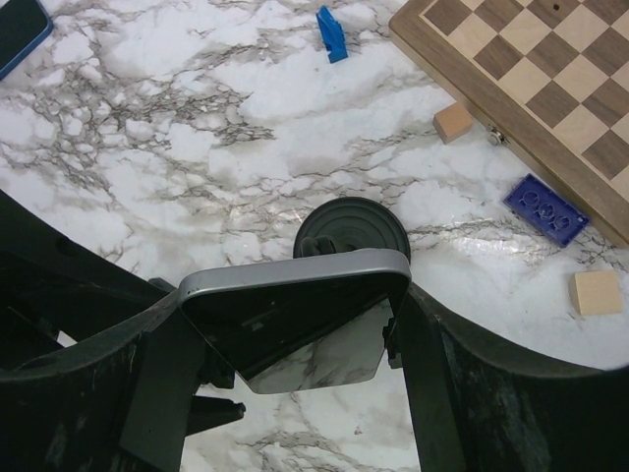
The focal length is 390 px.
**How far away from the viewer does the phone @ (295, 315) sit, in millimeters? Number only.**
126

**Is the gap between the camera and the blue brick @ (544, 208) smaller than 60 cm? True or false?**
True.

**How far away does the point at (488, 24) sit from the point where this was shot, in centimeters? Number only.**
34

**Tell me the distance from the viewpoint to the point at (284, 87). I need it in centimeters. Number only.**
40

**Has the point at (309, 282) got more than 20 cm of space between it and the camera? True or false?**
False.

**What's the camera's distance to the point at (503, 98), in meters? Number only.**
0.33

